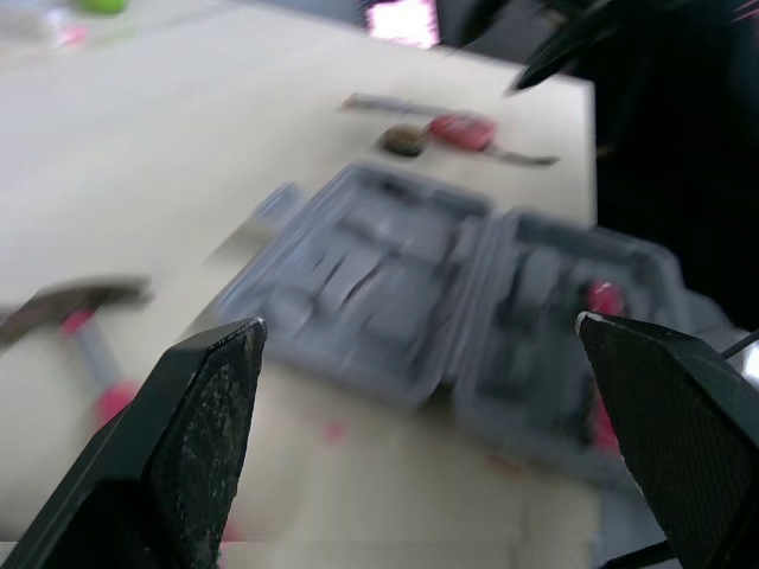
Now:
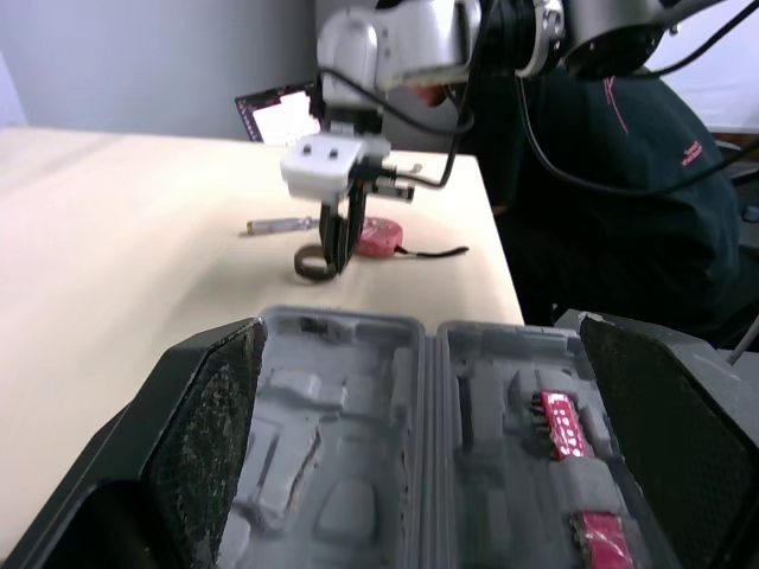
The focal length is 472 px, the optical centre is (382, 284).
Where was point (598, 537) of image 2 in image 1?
hidden
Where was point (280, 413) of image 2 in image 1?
[352, 241]
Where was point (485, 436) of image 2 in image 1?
[529, 301]
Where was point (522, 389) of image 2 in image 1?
[574, 277]
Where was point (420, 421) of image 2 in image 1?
[474, 271]
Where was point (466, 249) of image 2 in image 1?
[558, 159]
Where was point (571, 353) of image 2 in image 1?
[633, 261]
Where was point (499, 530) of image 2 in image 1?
[521, 367]
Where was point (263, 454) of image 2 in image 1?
[332, 265]
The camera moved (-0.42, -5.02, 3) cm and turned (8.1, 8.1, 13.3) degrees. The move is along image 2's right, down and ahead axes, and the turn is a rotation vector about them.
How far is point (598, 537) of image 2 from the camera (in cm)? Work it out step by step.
Match in image 1: hidden, so can't triangulate
Estimated depth ≈ 20.4 cm
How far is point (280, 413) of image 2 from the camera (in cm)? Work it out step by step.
Match in image 1: (352, 241)
Lens distortion: small
Without the rotation = (352, 241) rotated by (-8.1, -8.1, -13.3) degrees = (283, 323)
Shift in y = 323 − 413 = -90 px
Pixels from centre = 323 − 284 = 39 px
Depth = (focal length × move down − pixels from centre × move ahead) ÷ shift = (472 × (-5.02) − 39 × 3) ÷ (-90) = (-2369.44 − 117) ÷ (-90) = -2486.44 ÷ (-90) = 27.6 cm
